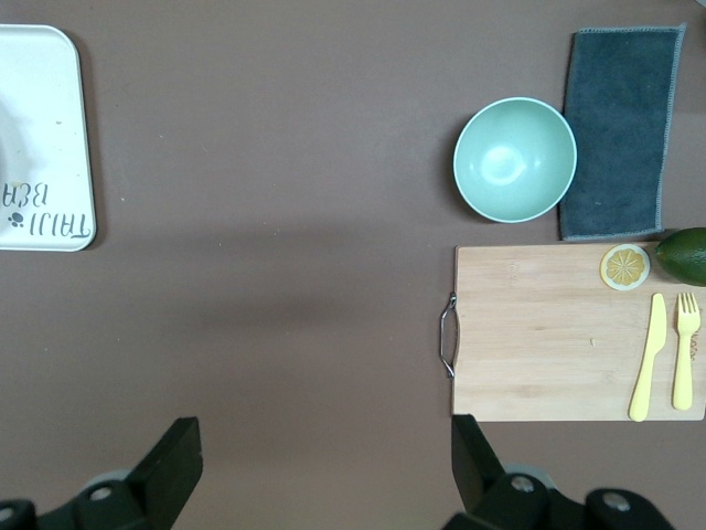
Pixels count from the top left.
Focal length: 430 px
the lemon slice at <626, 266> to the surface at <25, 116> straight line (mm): 761
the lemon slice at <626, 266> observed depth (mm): 519
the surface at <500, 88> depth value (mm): 496
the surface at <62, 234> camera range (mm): 543
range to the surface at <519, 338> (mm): 541
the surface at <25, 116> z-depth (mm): 521
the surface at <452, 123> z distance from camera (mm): 505
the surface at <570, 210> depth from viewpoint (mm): 516
